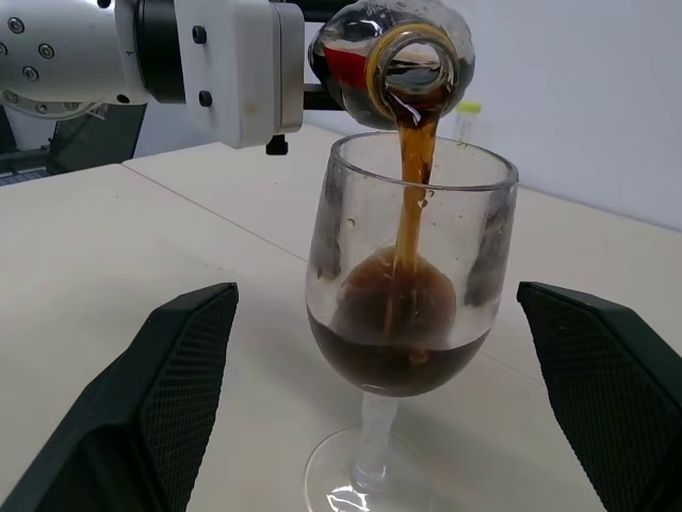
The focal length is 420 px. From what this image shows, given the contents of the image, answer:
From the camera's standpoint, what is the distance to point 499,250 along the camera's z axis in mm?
140

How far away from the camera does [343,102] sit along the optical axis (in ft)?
0.518

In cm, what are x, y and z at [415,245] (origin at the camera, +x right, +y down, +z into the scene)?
(2.5, -0.2, 13.0)

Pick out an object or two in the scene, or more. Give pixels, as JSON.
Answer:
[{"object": "drink", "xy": [412, 177]}]

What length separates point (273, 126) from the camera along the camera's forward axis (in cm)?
14.7

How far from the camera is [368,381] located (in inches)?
5.87

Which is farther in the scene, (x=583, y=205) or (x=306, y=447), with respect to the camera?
(x=583, y=205)

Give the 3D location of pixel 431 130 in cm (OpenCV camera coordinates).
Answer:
(3.2, -4.1, 14.0)

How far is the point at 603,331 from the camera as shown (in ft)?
0.234

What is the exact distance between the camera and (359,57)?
137mm

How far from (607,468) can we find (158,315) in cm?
8.1

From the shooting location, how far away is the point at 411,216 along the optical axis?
12.5 cm

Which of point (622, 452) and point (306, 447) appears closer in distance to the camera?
point (622, 452)

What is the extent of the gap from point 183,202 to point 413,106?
0.441 metres

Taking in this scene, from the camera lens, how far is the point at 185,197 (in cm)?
53.2

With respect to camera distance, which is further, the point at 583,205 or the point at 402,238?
the point at 583,205

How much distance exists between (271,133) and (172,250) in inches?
12.01

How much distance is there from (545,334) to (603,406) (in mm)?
22
